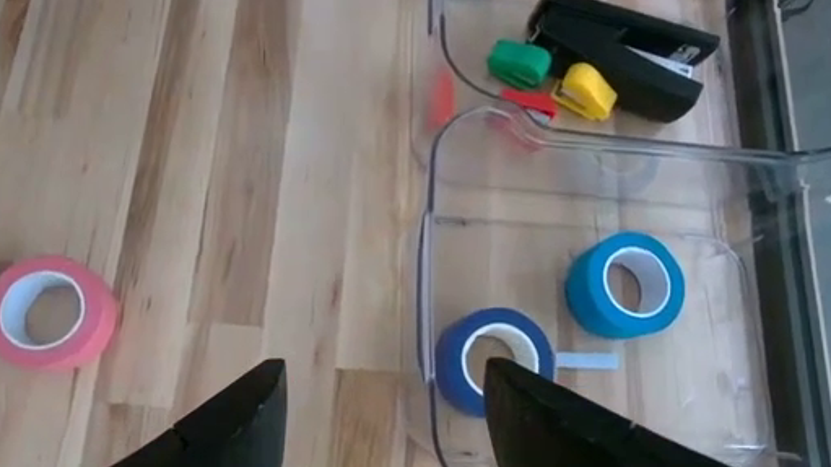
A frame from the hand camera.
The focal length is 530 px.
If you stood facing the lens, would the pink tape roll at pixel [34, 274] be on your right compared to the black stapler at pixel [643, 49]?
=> yes
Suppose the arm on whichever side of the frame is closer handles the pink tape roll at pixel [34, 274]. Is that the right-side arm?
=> no
